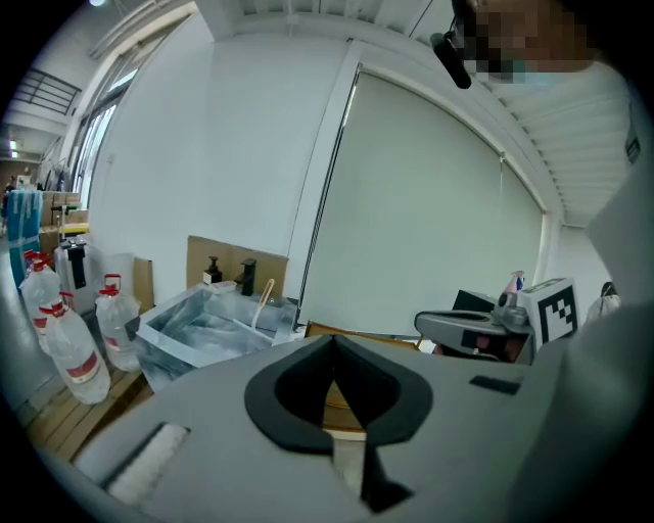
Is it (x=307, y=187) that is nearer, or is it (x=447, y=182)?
(x=307, y=187)

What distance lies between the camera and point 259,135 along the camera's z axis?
0.654m

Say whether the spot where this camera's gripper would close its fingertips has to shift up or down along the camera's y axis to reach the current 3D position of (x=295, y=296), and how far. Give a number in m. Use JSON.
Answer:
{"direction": "down", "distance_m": 0.139}

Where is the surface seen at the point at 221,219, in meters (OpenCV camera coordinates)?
(-0.569, -0.219, 0.708)

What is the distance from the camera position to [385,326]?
3.755ft

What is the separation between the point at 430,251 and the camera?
106.7 cm

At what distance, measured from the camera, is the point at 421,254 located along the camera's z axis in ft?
3.485

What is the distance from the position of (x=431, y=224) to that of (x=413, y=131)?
0.747 metres

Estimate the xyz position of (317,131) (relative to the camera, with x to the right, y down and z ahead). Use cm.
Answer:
(-6.1, -69.2, 68.2)

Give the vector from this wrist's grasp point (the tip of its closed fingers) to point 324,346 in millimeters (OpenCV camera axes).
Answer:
(-11, 3, -17)

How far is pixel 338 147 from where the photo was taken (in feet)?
2.895

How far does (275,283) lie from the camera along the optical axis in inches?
29.89

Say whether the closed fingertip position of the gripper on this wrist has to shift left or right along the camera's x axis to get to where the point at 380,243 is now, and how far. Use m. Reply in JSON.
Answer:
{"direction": "right", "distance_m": 0.347}

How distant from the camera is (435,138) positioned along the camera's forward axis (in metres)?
0.912

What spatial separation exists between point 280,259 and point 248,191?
15.52 inches

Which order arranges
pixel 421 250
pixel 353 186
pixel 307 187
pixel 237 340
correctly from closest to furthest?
pixel 237 340 → pixel 307 187 → pixel 353 186 → pixel 421 250

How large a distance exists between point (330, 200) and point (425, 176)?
759mm

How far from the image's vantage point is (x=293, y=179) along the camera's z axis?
71.7 centimetres

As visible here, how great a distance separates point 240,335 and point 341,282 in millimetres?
687

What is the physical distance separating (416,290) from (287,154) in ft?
4.168

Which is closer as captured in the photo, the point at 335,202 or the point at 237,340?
the point at 237,340

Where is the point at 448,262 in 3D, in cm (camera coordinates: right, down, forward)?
(99.5, 1.4, 110.0)

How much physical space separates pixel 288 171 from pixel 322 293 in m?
0.779

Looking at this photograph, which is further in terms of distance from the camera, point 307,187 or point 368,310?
point 368,310

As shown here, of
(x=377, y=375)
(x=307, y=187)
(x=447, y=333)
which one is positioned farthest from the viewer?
(x=307, y=187)

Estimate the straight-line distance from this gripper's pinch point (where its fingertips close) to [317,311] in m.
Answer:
1.003

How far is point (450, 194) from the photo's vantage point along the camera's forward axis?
1004mm
